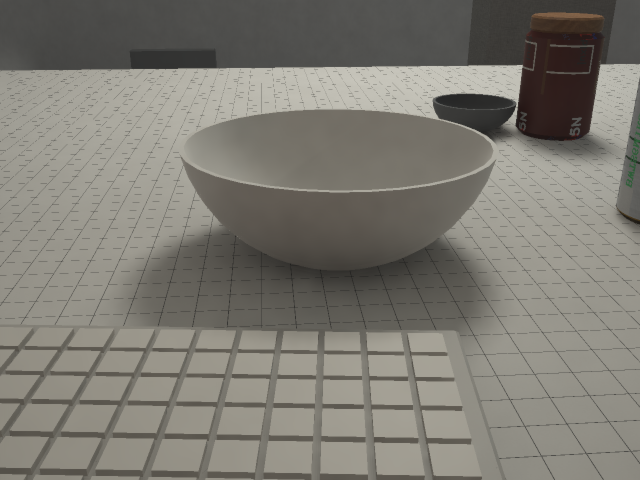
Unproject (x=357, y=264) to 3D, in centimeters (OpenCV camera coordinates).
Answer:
(2.1, 1.4, 38.3)

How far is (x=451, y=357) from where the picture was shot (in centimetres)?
29.5

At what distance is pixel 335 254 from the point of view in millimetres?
366

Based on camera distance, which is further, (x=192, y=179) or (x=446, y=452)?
(x=192, y=179)

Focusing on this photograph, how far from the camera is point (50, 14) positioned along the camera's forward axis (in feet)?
14.606

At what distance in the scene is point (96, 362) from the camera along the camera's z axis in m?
0.289

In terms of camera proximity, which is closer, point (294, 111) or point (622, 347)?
point (622, 347)

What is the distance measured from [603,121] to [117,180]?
549mm

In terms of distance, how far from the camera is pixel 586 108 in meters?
0.683

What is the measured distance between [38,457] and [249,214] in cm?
16.4

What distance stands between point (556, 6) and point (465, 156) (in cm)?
313.9

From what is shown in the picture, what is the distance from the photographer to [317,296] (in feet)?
1.237

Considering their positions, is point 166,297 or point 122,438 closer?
point 122,438

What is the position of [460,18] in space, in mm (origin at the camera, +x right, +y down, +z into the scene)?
(738, -1163, 3516)

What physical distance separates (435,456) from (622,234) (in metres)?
0.296

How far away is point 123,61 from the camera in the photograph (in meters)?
4.377

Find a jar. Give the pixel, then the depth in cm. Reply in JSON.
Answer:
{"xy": [560, 75], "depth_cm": 66.5}

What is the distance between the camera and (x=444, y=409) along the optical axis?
0.850 ft
